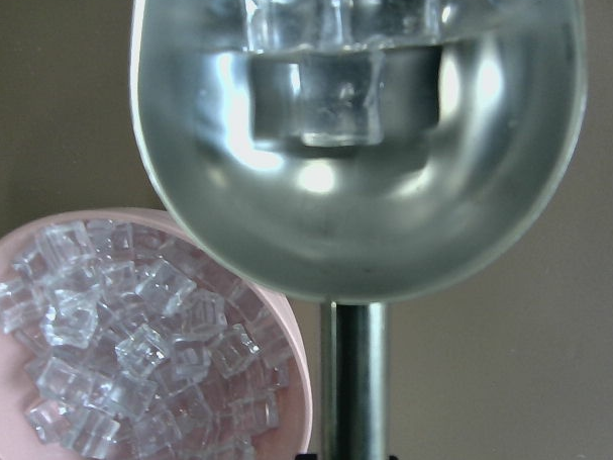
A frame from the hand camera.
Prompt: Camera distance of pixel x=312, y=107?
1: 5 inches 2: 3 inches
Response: 1

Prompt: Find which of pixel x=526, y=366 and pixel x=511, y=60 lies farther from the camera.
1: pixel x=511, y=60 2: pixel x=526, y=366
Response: 2

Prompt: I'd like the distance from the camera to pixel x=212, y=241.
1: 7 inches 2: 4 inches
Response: 2

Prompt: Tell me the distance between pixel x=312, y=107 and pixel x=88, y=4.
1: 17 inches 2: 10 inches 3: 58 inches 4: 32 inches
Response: 2

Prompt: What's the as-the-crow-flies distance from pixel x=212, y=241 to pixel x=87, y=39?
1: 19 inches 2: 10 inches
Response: 2

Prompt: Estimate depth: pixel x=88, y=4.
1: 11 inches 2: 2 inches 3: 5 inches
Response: 1

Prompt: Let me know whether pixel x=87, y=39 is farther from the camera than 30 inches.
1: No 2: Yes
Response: 1

